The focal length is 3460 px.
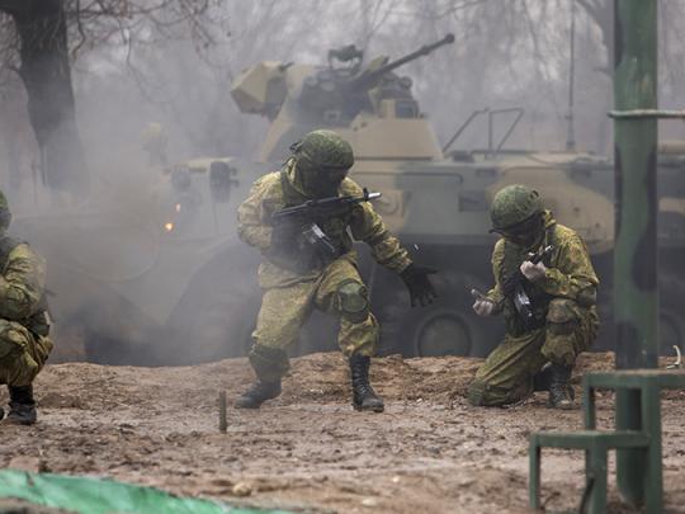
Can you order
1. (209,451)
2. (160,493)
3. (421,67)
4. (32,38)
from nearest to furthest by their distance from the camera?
(160,493)
(209,451)
(32,38)
(421,67)

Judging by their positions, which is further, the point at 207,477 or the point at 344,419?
the point at 344,419

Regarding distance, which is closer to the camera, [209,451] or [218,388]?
[209,451]

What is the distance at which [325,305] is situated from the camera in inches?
747

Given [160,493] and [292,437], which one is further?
[292,437]

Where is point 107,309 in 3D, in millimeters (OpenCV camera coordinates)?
(-1938, 428, 28463)

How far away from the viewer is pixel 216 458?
47.6 feet

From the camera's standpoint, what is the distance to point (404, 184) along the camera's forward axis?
91.9 feet

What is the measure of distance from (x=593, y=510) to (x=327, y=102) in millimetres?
19264

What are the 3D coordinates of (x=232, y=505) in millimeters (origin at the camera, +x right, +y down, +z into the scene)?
(-350, 792, 11015)

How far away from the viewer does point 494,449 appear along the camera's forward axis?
15.4 meters

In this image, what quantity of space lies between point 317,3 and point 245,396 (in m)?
47.1

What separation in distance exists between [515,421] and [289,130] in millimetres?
11784

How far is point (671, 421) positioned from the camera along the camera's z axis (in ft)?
59.3

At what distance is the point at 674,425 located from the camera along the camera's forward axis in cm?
1768

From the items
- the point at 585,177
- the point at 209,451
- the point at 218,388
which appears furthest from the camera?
the point at 585,177

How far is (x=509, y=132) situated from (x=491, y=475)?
16.1 metres

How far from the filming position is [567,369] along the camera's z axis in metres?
19.5

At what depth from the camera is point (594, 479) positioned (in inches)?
427

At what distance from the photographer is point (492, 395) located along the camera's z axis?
64.9 feet

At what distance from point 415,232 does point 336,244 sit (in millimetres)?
8431

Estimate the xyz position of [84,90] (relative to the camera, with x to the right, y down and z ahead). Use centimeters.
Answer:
(-394, -254, 5277)

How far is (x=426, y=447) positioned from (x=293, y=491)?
359cm
